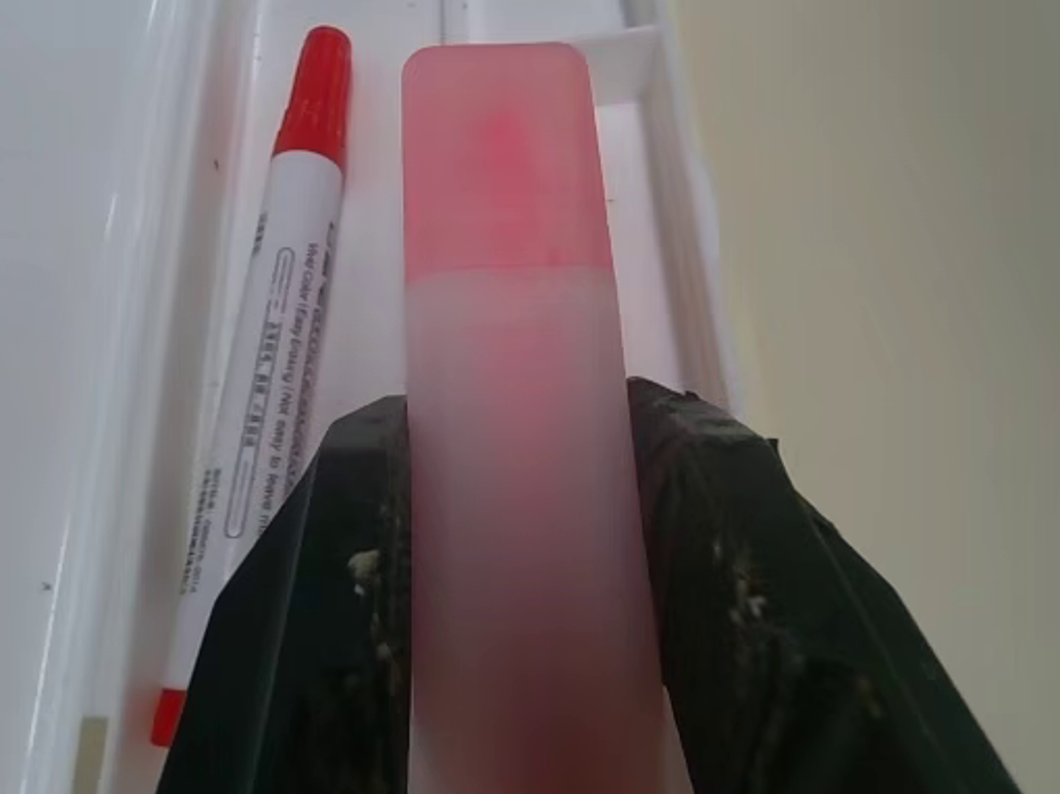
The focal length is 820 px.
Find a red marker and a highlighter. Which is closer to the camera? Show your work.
Red marker: at (277, 371), depth ≈ 13.1 cm
Highlighter: at (506, 371), depth ≈ 9.5 cm
Compare the depths: 9.5 < 13.1
Answer: highlighter
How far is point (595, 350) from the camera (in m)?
0.10
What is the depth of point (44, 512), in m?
0.12
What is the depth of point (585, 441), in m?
0.09
